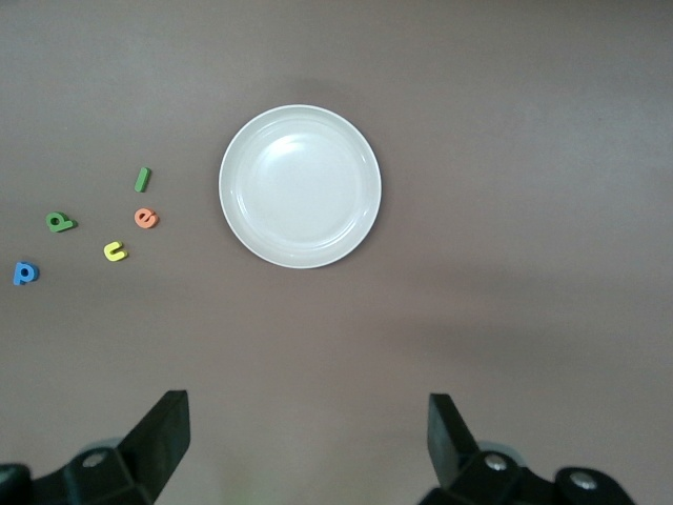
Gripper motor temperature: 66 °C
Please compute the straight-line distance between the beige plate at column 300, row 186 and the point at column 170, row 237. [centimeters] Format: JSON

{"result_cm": 18.6}

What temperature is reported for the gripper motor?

The gripper motor temperature is reported as 66 °C.

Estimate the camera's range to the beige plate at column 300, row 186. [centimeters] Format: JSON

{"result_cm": 51.7}

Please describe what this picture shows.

The picture shows a plate and several small colourful letter-shaped pieces on a plain greyish-brown surface, with two dark gripper fingers at the bottom edge.

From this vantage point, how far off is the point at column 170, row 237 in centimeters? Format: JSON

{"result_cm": 53.7}

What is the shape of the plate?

Round.

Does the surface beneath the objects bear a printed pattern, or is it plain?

The surface is plain, with no printed pattern.

